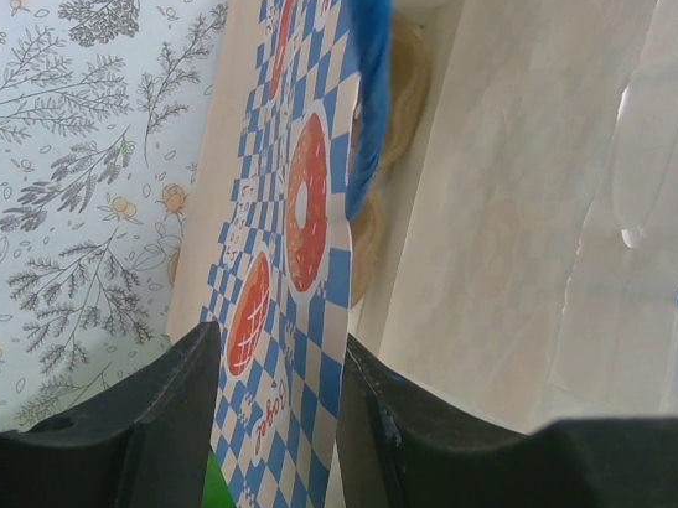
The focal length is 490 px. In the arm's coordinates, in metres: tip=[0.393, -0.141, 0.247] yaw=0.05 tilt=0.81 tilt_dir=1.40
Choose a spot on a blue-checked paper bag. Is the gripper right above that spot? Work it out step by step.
Blue-checked paper bag: pixel (263, 442)
Spot straight below the gripper: (208, 273)
Offset right in the picture ≈ -0.003 m
Offset up in the picture ≈ -0.034 m
Picture right, in the arm's axes = (cos(yaw), sin(yaw)) = (cos(0.05), sin(0.05)) = (0.999, 0.050)
Picture up, in the arm's axes = (-sin(yaw), cos(yaw)) = (-0.050, 0.999)
Move = offset right × picture right + offset up × picture up = -0.003 × (0.999, 0.050) + (-0.034) × (-0.050, 0.999) = (-0.001, -0.034) m
New position = tip + move = (0.393, -0.141) + (-0.001, -0.034) = (0.392, -0.175) m
Distance to move = √((-0.001)² + (-0.034)²) = 0.034 m
Lined up (within 0.02 m)? 0.034 ≥ 0.02, so no
